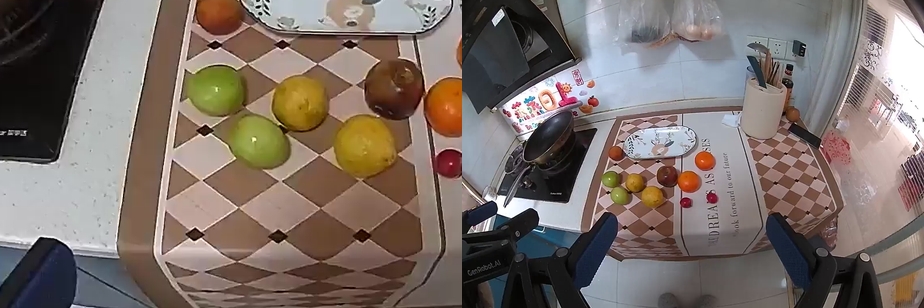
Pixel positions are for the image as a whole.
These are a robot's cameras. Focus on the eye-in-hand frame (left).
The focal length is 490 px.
Not the length, the width: how wide is the dark red apple near 394,88?
0.065 m
Camera distance of the reddish-brown round fruit near 221,11?
0.583 m
Tell me the distance from the camera to the brown-and-cream checked cloth mat near 297,219.
0.483 m
